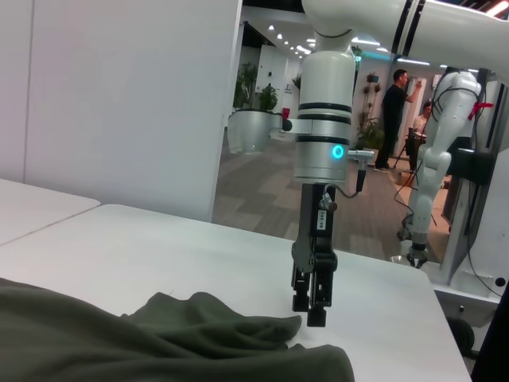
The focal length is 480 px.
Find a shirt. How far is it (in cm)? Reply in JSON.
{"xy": [393, 103], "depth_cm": 508.3}
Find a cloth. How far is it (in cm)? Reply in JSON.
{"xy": [57, 338], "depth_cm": 44.4}
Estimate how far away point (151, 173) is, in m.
0.916
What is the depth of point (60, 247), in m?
0.662
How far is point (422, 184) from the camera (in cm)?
187.3
